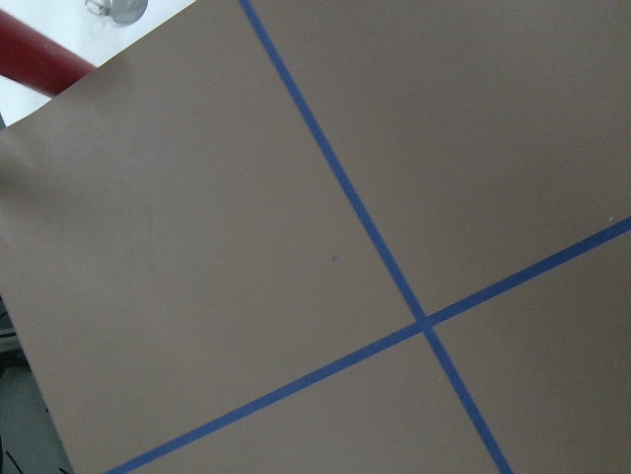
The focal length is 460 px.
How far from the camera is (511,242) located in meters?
0.397

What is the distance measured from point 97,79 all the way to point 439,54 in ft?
1.162

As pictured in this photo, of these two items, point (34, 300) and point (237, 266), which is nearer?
point (237, 266)

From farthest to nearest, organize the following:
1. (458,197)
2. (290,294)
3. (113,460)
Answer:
(113,460) → (290,294) → (458,197)

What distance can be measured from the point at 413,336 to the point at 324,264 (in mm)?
103

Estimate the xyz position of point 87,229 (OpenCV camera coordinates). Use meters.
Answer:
(-0.241, -0.010, 0.483)

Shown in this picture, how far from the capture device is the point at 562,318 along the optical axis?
15.22 inches

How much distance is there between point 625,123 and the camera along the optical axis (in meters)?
0.384

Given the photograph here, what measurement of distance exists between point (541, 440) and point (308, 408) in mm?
202

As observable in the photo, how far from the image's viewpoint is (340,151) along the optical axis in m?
0.432

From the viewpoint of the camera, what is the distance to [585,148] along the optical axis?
1.277ft

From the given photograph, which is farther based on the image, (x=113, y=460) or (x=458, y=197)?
(x=113, y=460)

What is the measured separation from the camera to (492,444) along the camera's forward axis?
0.393 m

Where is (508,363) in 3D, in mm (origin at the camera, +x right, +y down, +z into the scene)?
(166, 107, 394)

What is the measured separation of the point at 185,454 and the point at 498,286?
13.23 inches

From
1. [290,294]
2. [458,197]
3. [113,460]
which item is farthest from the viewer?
[113,460]

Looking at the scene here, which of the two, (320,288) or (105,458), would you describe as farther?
(105,458)

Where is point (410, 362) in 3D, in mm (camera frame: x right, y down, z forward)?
(85, 111, 409)

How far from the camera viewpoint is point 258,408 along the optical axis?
17.14 inches

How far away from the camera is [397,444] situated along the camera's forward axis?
0.408m

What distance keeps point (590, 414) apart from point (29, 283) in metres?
0.559

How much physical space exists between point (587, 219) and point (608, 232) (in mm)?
20

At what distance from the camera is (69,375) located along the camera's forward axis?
1.567ft
